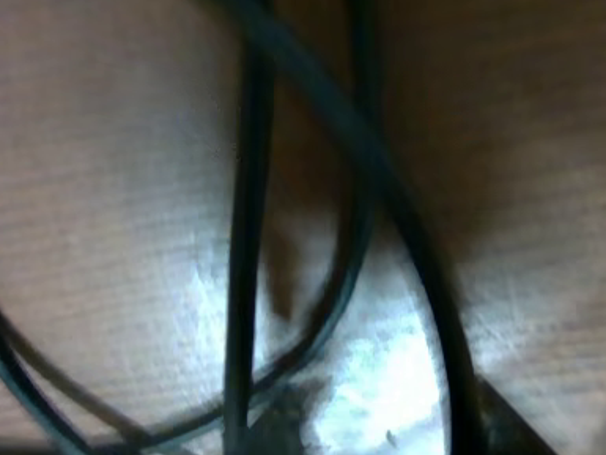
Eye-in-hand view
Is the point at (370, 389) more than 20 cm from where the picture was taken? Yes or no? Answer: No
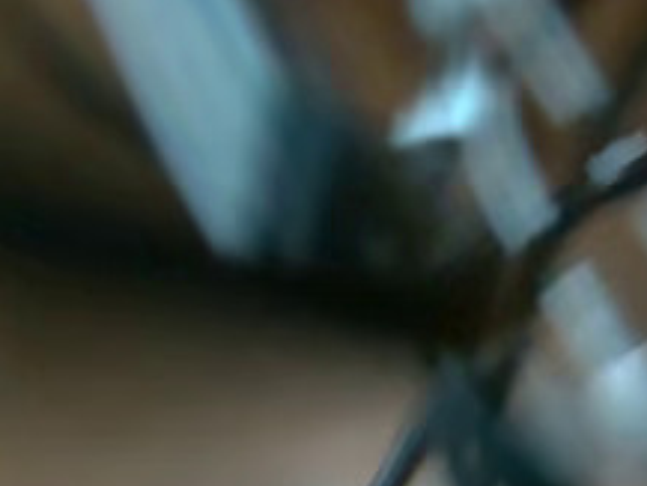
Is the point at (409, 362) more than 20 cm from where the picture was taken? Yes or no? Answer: Yes
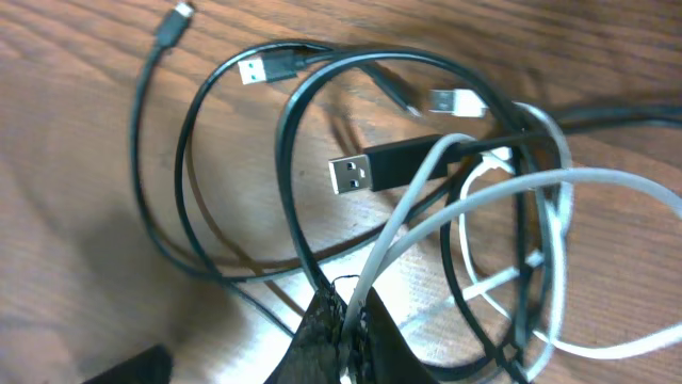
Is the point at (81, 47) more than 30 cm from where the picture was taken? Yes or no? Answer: No
